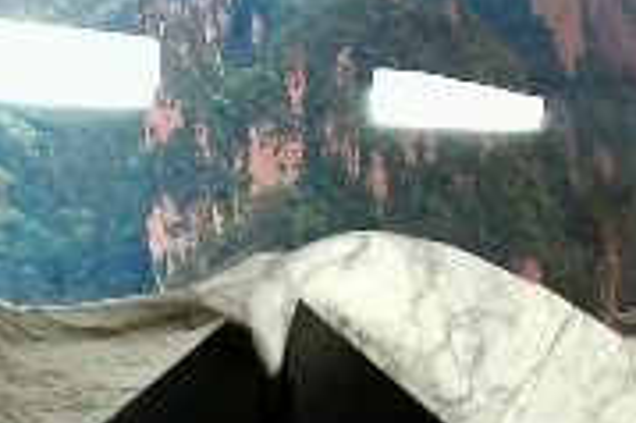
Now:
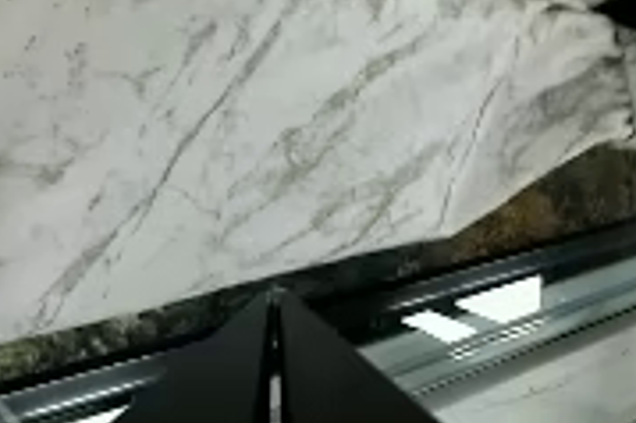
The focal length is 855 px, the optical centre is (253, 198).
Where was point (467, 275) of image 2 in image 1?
out of view
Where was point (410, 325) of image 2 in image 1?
out of view
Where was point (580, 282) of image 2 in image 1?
out of view
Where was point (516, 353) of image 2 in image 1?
out of view
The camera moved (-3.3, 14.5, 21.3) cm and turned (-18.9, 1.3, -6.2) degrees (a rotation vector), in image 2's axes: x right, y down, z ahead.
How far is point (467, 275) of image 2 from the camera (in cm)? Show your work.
Same point in image 1: out of view, so can't triangulate
Depth by eye ≈ 43.6 cm
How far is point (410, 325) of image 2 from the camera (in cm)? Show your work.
Same point in image 1: out of view, so can't triangulate
Depth by eye ≈ 41.6 cm
